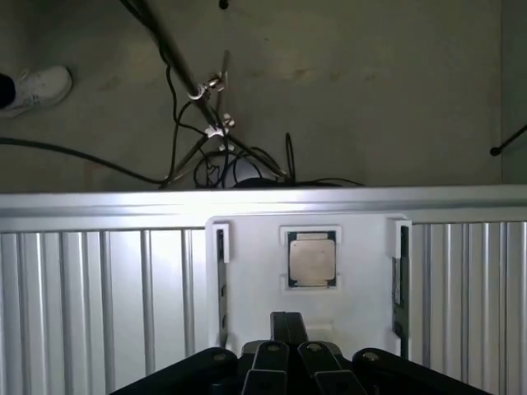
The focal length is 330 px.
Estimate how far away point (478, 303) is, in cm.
32.8
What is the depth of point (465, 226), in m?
0.33
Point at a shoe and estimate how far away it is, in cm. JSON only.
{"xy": [44, 88], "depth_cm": 106.4}
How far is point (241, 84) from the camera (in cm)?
115.5
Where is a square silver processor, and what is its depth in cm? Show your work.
Location: (311, 251)
Edges: (312, 233), (312, 285)
Size in pixels = 285 − 233 = 52 px
Physical size ≈ 4.9 cm
Distance = focal length × physical size / size in pixels = 330 × 4.9 / 52 = 31.1 cm
